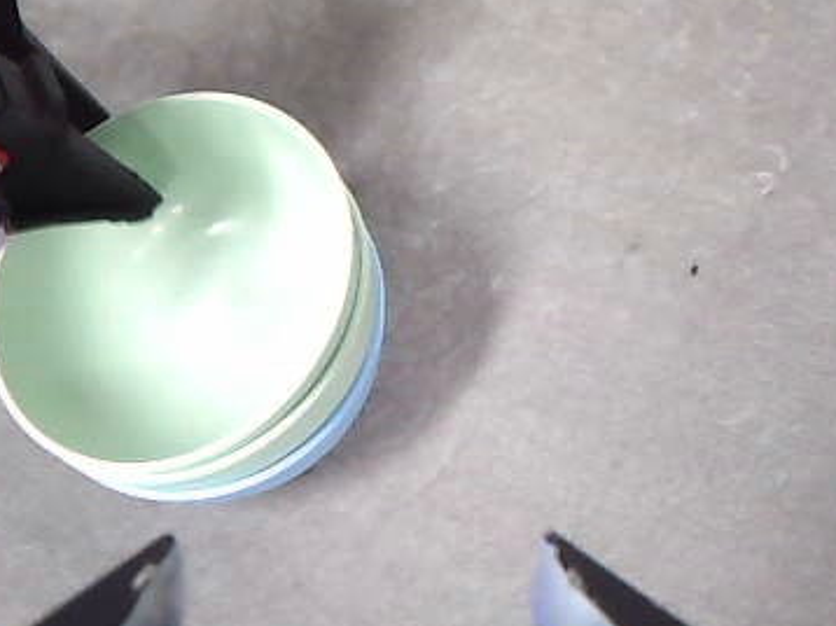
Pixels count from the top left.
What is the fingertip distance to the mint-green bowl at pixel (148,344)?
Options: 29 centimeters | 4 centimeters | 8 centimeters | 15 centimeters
29 centimeters

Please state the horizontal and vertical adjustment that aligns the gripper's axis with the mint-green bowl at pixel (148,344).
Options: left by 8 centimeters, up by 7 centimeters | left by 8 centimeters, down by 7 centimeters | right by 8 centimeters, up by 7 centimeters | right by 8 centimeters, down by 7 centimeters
left by 8 centimeters, down by 7 centimeters

